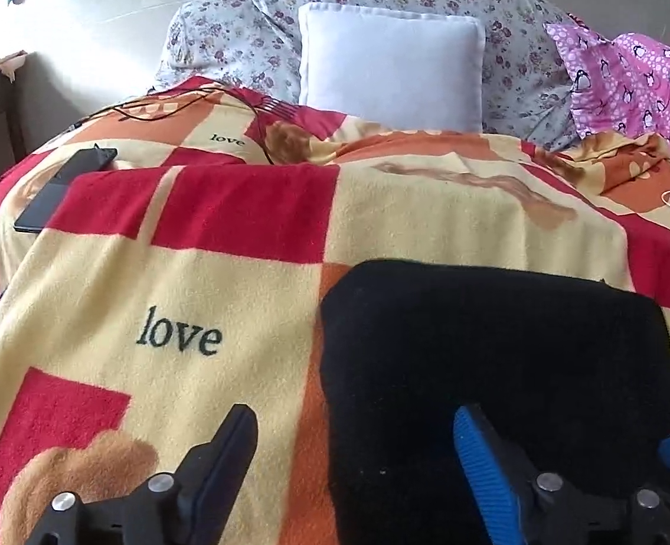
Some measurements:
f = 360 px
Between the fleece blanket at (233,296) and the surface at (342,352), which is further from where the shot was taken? the fleece blanket at (233,296)
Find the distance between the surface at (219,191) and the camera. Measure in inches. around 9.3 in
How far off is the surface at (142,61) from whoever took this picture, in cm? around 100.7 cm
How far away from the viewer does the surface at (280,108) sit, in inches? around 24.8 in
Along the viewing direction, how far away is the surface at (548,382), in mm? around 122 mm
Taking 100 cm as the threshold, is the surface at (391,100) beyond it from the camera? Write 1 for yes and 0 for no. 0
